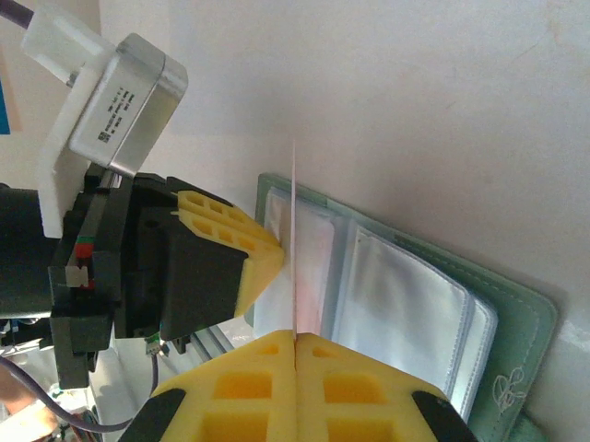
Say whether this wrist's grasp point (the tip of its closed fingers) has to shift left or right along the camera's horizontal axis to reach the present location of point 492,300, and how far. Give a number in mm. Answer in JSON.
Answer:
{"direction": "right", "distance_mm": 63}

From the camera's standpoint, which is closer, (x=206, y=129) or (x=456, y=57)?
(x=456, y=57)

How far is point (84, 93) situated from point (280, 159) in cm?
10.7

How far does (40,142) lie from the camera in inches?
22.59

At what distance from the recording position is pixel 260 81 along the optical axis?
20.9 centimetres

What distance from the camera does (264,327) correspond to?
23.9cm

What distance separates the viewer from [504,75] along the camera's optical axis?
0.107 m

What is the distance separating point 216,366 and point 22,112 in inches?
25.58

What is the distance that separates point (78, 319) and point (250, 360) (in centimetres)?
8.4

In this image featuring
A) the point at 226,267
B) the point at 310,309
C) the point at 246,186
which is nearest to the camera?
the point at 226,267

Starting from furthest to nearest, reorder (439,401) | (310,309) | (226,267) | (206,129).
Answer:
(206,129) → (310,309) → (226,267) → (439,401)

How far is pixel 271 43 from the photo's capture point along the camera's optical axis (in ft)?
0.644

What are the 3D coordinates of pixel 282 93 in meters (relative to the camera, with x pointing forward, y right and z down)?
(0.195, -0.006, -0.069)

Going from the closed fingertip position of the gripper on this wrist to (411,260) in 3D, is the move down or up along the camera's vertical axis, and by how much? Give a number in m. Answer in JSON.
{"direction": "up", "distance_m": 0.019}

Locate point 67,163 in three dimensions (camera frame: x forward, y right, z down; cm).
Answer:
(13.3, -8.4, -2.1)

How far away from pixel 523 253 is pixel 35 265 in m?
0.172

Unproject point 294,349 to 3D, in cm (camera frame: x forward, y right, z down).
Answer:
(8.0, 0.0, 2.8)

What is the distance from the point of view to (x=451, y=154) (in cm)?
12.3

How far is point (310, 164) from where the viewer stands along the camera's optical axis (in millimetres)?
184

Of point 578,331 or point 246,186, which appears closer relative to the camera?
point 578,331

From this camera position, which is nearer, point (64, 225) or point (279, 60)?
point (64, 225)

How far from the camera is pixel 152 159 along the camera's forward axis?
0.403 metres

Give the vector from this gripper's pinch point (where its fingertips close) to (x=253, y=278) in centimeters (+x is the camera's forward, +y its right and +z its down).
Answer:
(7.7, -2.0, -0.6)

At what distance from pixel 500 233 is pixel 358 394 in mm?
74

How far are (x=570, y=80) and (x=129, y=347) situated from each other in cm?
72.5

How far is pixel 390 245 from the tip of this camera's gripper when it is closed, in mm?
67

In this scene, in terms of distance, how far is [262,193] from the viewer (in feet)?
0.728
